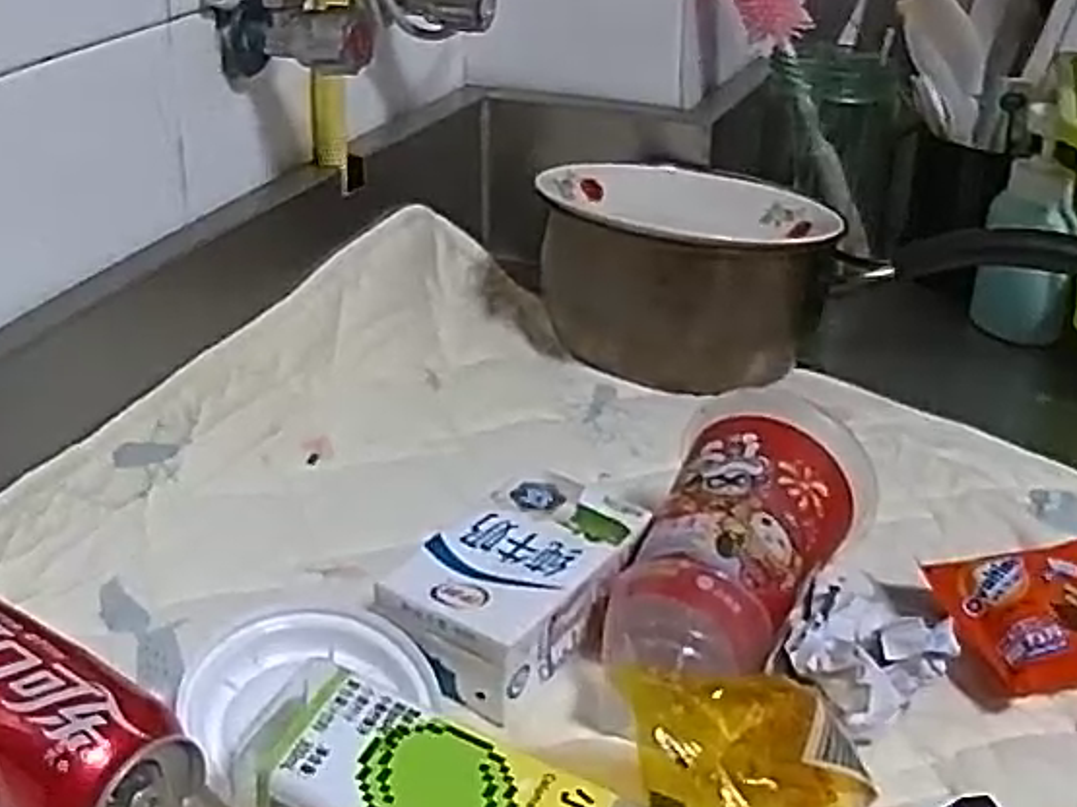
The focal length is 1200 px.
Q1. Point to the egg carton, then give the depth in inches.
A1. Can't see any egg carton

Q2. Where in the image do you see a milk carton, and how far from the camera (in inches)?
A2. column 497, row 588, 17.7 inches

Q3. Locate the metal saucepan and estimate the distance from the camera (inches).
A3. column 682, row 278, 25.1 inches

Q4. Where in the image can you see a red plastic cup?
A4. column 759, row 491

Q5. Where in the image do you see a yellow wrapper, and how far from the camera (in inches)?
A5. column 730, row 763, 14.0 inches

